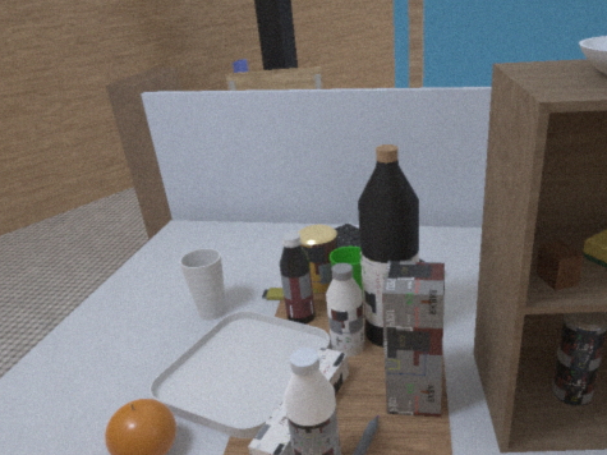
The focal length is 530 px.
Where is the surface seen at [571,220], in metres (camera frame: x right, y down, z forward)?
(0.357, -0.010, 0.662)

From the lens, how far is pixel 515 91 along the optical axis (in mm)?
498

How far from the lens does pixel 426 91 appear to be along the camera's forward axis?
1074mm

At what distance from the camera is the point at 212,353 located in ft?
2.779

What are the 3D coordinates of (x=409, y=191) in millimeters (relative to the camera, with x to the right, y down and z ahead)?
(148, -50, 719)

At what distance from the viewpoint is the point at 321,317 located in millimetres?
904

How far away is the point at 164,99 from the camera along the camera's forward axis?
1.236 meters

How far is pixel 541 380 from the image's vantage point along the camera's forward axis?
695mm

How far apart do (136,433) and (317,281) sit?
0.418 m

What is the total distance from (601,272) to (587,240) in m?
0.042

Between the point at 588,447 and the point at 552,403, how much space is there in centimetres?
7.4

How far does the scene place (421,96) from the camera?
108.1cm

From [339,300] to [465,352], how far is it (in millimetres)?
216

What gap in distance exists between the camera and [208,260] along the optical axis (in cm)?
94.7

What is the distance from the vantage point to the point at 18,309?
8.025 ft

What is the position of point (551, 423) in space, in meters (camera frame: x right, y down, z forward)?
(0.316, 0.250, 0.625)
